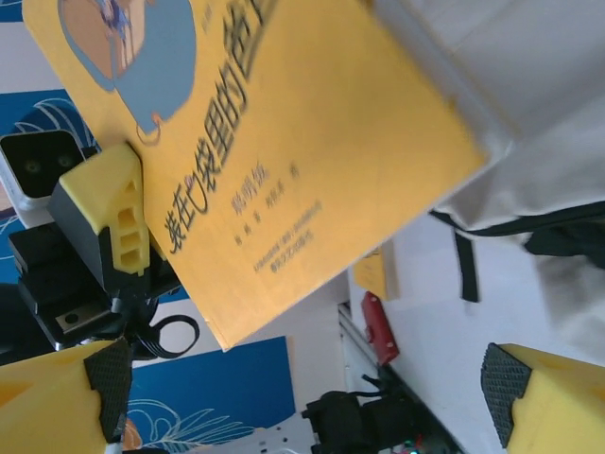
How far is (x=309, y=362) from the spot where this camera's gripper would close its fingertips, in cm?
78.6

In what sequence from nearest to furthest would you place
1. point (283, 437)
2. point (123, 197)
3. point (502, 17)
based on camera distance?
point (123, 197) < point (502, 17) < point (283, 437)

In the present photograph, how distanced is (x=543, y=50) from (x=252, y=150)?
0.667ft

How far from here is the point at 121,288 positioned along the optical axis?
0.622 feet

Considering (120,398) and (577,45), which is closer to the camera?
(120,398)

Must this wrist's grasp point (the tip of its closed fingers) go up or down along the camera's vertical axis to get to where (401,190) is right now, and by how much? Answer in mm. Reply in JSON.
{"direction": "up", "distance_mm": 43}

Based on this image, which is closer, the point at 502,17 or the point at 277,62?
the point at 277,62

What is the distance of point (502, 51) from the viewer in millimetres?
245

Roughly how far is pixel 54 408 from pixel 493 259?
32.8cm

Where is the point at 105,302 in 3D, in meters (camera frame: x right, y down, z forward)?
(-0.108, 0.043, 0.205)

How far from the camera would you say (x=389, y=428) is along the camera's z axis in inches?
19.17

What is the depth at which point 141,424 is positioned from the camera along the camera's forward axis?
0.74 metres

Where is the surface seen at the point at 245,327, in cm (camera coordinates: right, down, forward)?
(-2.2, 4.2, 15.3)

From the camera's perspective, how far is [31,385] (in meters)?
0.07

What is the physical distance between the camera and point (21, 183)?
8.42 inches

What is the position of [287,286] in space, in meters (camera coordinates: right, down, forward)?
(-0.004, 0.021, 0.128)

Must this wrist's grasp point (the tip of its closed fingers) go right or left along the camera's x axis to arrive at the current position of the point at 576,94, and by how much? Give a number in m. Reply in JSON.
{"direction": "right", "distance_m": 0.150}

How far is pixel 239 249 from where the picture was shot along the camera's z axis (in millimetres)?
140

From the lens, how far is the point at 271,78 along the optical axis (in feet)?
0.34

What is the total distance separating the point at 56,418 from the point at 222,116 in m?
0.09

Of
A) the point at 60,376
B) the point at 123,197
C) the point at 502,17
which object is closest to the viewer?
the point at 60,376

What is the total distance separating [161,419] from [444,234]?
0.68m

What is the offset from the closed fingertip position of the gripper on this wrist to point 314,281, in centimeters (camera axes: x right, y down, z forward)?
(0.3, -1.6, 2.5)

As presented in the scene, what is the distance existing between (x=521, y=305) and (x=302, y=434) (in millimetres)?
323

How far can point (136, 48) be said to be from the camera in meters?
0.14

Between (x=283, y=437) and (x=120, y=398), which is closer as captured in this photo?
(x=120, y=398)

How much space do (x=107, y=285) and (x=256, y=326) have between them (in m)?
0.09
